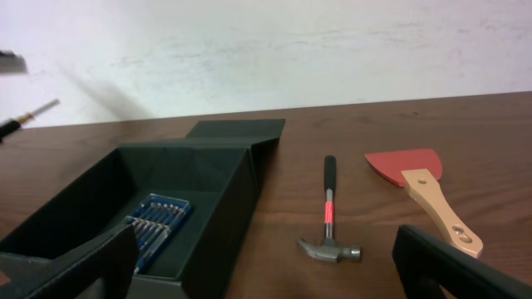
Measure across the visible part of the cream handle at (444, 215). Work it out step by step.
Actual size ≈ 12.6 cm
Edge pixels: (408, 170), (477, 256)
Size in the image = √((477 - 408)² + (256 - 170)²) = 110 px
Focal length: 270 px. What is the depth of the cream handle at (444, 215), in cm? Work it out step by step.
Distance from the camera = focal length · actual size / size in the image = 270 · 12.6 / 110 = 30.9 cm
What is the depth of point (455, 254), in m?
0.07
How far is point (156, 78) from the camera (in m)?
0.62
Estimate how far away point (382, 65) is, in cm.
53.9
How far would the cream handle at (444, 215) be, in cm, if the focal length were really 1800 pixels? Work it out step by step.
Distance from the camera = focal length · actual size / size in the image = 1800 · 12.6 / 110 = 206.2 cm
